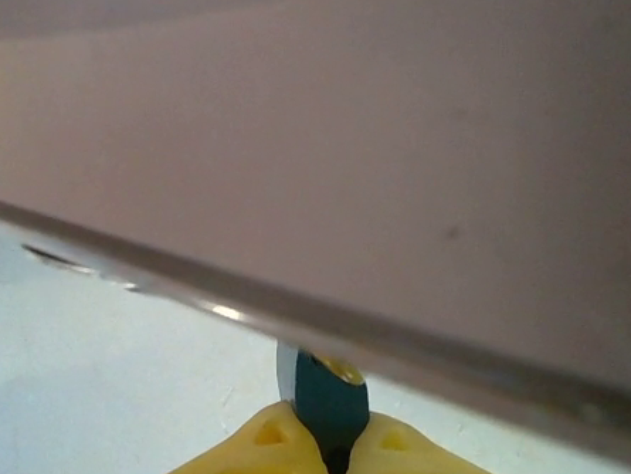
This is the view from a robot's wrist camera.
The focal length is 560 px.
**am i right that the point at (142, 305) is further from camera than the point at (68, 434)**
No.

**Need depth of the point at (436, 439) from the camera. [inches]**
4.5 inches.

**What depth would a depth sensor at the camera report for the point at (531, 469), in inches?**
4.0 inches.

**What's the distance to the point at (376, 456) from the camera position, in inches?**
3.1 inches.

